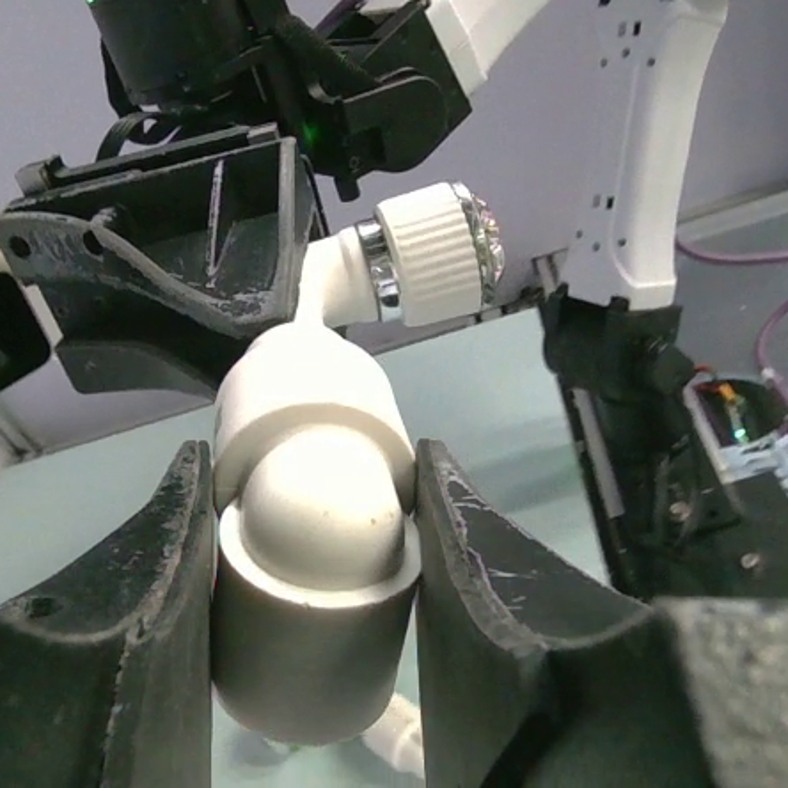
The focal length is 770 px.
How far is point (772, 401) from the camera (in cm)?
57.6
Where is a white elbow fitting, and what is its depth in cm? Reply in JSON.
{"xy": [320, 561], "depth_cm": 11.3}
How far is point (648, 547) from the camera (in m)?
0.526
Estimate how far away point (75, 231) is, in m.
0.224
